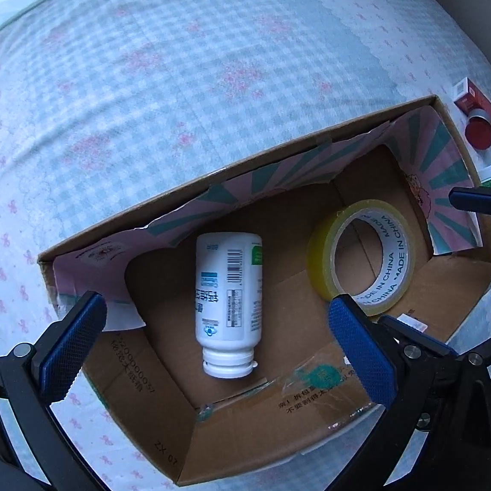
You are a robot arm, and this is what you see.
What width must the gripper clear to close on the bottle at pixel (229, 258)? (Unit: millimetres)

Something like 46 millimetres.

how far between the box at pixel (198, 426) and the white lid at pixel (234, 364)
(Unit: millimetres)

Somewhere around 72 millimetres.

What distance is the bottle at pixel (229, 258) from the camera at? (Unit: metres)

About 0.18 metres from the camera.

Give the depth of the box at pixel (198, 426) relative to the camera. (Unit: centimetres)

That's 17 centimetres.

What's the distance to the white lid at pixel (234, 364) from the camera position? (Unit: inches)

It's about 7 inches away.

